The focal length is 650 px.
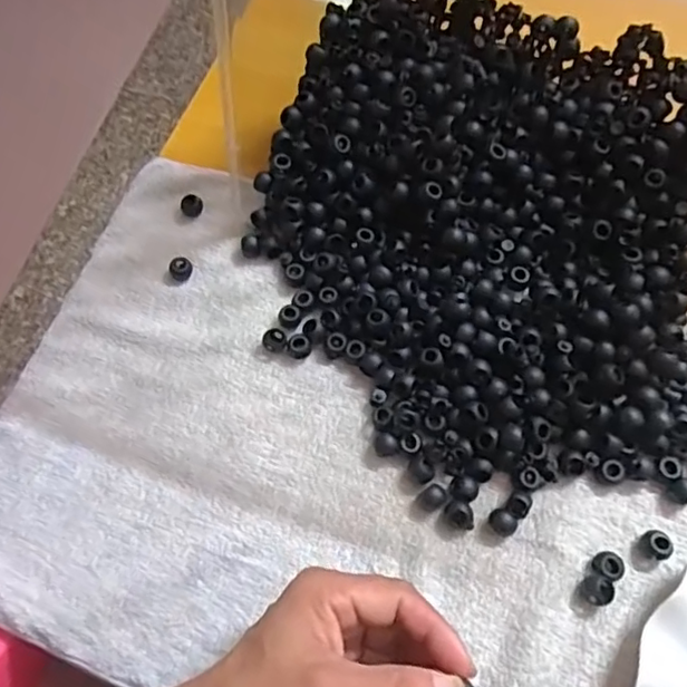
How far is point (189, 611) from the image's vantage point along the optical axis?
1.182 feet

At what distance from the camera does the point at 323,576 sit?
31.0 cm

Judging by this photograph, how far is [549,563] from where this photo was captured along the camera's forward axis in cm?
37.1

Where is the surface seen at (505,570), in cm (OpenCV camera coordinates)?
(8.9, 12.5, 37.1)

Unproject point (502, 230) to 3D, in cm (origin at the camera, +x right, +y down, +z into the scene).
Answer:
(10.2, -7.4, 42.7)

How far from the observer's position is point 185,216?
1.497 ft

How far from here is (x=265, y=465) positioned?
1.281ft

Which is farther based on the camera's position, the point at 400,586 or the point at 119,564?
the point at 119,564

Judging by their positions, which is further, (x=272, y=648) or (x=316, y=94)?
(x=316, y=94)

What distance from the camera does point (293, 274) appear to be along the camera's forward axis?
428 millimetres

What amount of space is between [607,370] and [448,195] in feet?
0.455

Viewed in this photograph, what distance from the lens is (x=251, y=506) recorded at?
1.250ft

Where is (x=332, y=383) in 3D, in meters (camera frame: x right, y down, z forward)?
(-0.007, 0.025, 0.411)

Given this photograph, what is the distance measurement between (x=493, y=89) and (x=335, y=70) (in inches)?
4.09

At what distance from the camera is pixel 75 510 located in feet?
1.241

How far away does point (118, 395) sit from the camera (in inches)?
16.04

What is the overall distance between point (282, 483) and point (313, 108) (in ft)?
0.797

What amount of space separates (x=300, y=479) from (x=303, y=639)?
110 millimetres

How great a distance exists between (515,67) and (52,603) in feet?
1.399

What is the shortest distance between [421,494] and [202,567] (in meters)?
0.130

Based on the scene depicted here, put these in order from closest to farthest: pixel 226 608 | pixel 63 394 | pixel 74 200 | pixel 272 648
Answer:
pixel 272 648 → pixel 226 608 → pixel 63 394 → pixel 74 200

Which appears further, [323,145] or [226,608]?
[323,145]

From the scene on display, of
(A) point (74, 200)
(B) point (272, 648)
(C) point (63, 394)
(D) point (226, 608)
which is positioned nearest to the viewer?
(B) point (272, 648)
